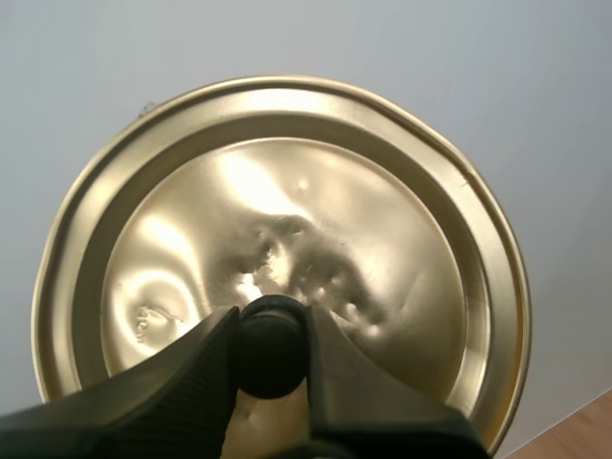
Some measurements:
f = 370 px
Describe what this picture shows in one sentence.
A dark gripper is in front of a dented, gold-coloured round metal object with a raised rim, against a pale grey surface, with a bit of brown at the lower right corner.
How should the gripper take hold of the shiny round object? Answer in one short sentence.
Grip it gently by its raised rim, since the thin metal looks easy to dent.
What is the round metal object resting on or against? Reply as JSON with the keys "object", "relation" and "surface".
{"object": "round gold-coloured metal object", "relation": "on or against", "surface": "plain pale grey surface"}
Which sits in front relative to the camera, the spot at column 516, row 116 or the spot at column 287, row 378?
The spot at column 287, row 378.
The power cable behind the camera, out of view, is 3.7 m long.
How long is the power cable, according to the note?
3.7 m
distance the point near column 272, row 352 and the spot at column 10, row 344
395 millimeters.
What depth would a depth sensor at the camera report for the point near column 272, row 352?
111 millimeters.
